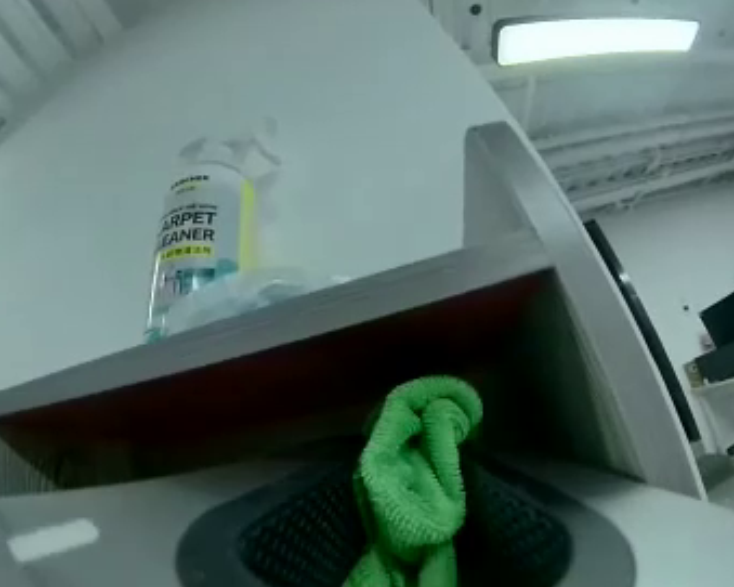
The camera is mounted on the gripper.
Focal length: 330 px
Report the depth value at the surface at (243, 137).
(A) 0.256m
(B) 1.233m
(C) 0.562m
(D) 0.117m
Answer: A
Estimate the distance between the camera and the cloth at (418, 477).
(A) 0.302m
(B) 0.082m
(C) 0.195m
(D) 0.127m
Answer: B
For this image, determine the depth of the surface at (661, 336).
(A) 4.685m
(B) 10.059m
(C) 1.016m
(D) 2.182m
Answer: D
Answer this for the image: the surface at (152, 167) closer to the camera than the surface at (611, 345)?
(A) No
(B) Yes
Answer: A
